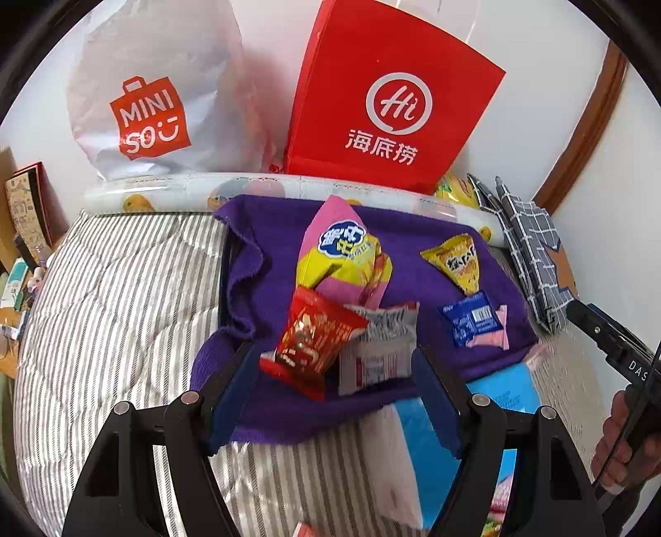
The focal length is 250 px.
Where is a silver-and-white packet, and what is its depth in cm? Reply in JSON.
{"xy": [380, 351], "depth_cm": 18.0}
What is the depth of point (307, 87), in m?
0.22
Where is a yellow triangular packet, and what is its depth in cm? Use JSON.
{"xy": [455, 260], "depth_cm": 27.4}
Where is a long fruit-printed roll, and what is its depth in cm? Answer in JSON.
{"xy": [174, 194], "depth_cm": 21.8}
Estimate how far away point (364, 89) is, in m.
0.23
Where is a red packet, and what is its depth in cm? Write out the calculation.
Location: (314, 343)
Endpoints: (288, 384), (335, 301)
Apparent size = √((335 - 288)² + (384 - 301)²) = 95 px
Actual size ≈ 6.8 cm
Depth = focal length × actual size / apparent size = 250 × 6.8 / 95 = 17.9 cm
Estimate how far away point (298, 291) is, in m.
0.18
